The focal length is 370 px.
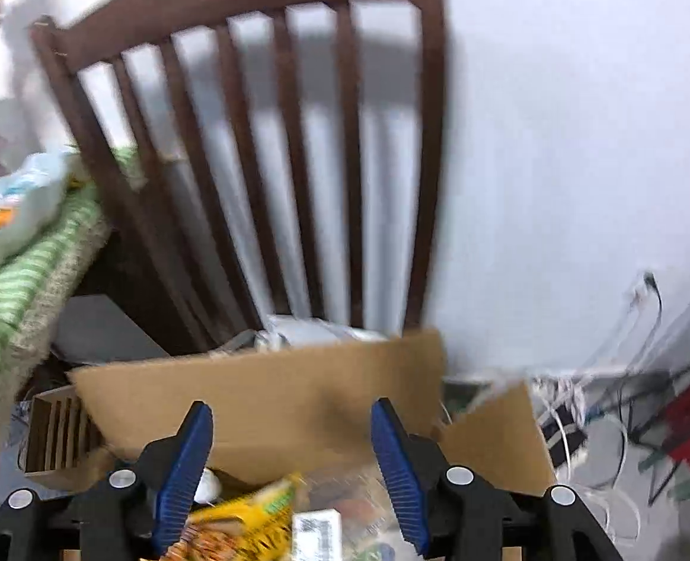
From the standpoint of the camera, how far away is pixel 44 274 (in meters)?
0.264

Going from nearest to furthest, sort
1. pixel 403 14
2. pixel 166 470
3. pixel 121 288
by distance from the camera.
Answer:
pixel 166 470 → pixel 403 14 → pixel 121 288

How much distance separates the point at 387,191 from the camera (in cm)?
50.0

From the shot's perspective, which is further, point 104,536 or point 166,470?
point 166,470

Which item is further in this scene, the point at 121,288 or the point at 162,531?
the point at 121,288

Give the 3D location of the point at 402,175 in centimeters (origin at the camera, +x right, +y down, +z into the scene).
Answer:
(8.1, -14.2, 47.9)

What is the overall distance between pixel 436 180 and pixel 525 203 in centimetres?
26.5

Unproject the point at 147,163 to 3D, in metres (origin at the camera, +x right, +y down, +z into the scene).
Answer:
(-0.202, -0.128, 0.329)

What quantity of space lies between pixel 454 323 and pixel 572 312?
0.889 ft

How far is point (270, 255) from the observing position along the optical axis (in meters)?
0.409

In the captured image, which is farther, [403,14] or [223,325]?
[223,325]

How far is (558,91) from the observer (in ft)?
1.205

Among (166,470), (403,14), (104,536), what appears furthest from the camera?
(403,14)

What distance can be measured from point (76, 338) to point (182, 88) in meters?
0.780

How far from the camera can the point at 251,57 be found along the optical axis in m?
0.286

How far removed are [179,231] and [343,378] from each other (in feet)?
0.865

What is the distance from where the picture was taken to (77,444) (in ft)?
2.328

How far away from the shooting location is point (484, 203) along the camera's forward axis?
512 millimetres

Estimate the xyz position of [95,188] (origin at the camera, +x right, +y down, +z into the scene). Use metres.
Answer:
(-0.272, -0.111, 0.329)

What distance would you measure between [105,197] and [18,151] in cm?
28.8

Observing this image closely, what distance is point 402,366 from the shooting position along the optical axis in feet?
0.821

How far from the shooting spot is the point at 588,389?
0.803 m

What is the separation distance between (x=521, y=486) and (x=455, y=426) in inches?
3.07
